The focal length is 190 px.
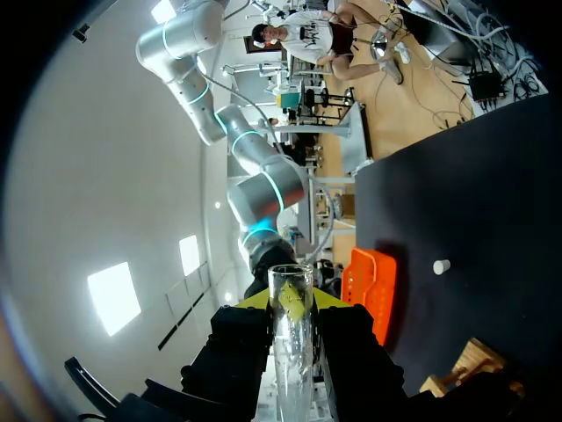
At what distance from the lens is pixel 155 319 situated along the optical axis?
1.597 m

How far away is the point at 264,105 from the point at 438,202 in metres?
5.741

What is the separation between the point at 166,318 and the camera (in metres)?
1.821

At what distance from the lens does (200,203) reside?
11.406ft

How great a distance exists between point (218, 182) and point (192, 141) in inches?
55.51

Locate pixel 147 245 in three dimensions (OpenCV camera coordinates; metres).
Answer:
(-1.712, 0.304, 1.731)

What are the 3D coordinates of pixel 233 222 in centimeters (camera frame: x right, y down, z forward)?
(-159.1, 7.4, 501.1)

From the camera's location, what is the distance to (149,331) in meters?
1.403

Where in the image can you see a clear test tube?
[291,338]

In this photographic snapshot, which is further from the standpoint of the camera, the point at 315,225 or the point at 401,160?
the point at 315,225

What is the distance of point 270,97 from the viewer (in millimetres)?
4661

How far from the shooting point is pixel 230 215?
4993 millimetres

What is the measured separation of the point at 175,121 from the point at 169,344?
329.2 centimetres

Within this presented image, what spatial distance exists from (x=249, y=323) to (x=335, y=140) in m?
3.374

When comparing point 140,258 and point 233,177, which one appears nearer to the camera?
point 140,258

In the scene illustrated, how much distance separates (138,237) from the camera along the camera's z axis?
158.1 cm

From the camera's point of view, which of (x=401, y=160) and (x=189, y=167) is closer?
(x=401, y=160)

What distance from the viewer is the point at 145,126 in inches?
60.87
